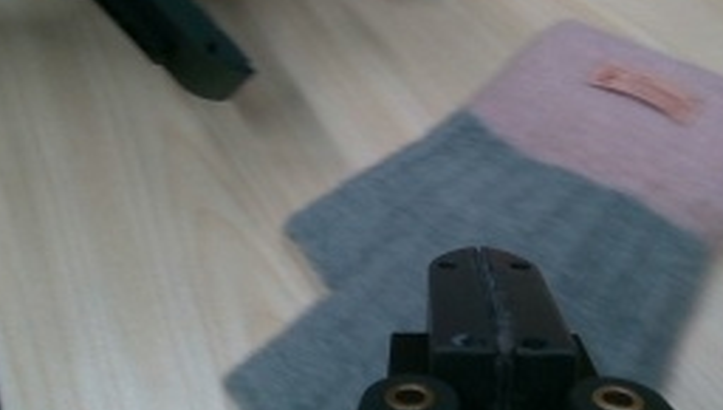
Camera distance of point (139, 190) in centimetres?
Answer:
20.4 cm
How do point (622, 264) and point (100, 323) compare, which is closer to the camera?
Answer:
Point (622, 264)
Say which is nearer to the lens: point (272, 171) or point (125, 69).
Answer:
Point (272, 171)
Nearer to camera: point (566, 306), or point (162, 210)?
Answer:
Point (566, 306)
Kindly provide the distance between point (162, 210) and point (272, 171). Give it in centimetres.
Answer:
3.6 cm
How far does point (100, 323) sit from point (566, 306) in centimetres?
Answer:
12.6 cm
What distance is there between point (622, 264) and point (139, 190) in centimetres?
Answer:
14.8 cm
